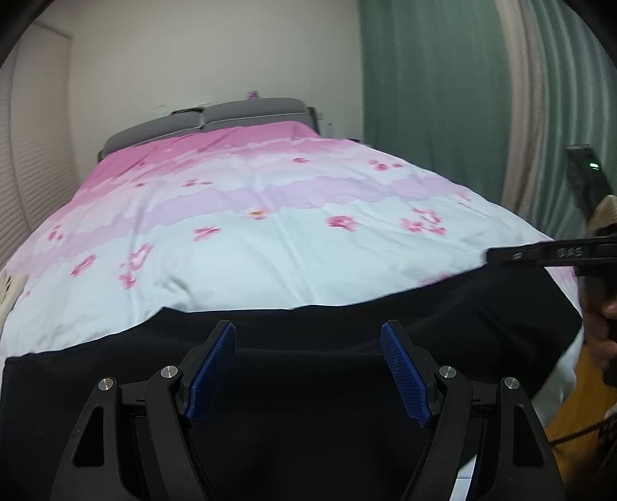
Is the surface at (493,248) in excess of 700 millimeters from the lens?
No.

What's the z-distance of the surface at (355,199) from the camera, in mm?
Approx. 532 millimeters.

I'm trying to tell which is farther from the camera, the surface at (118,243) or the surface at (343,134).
The surface at (343,134).

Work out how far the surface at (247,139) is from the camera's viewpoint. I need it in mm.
Approx. 1290 millimeters.

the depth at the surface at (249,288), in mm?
Approx. 302 millimeters.

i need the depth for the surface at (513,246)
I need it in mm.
Approx. 359 millimeters.

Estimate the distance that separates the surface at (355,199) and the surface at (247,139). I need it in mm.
Approx. 1036 millimeters.

